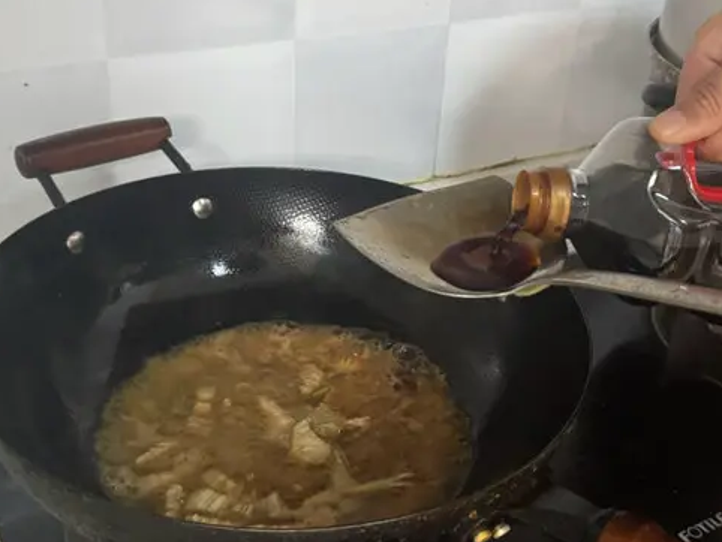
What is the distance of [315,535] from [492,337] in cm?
35

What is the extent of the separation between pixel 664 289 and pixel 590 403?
30 cm

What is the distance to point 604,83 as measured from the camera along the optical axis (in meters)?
1.09

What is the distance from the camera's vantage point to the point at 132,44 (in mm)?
819

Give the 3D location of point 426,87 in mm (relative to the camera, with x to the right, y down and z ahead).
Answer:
(62, -173, 974)

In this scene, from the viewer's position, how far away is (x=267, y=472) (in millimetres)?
685

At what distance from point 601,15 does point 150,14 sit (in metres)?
0.47

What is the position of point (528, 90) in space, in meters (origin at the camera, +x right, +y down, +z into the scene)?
(0.17, -0.18, 1.03)

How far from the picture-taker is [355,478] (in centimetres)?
69

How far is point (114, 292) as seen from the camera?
2.70 ft

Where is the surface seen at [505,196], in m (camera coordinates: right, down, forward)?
(0.09, -0.05, 0.68)

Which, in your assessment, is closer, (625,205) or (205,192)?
(625,205)

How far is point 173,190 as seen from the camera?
0.84 metres

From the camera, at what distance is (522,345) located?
0.78 meters

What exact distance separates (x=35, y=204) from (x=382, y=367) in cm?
31

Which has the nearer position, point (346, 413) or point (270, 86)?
point (346, 413)

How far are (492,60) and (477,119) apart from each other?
60mm

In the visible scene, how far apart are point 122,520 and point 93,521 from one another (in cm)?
2

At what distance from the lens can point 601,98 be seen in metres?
1.10

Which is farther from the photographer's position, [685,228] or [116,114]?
[116,114]

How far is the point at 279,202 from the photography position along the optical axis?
0.87 m
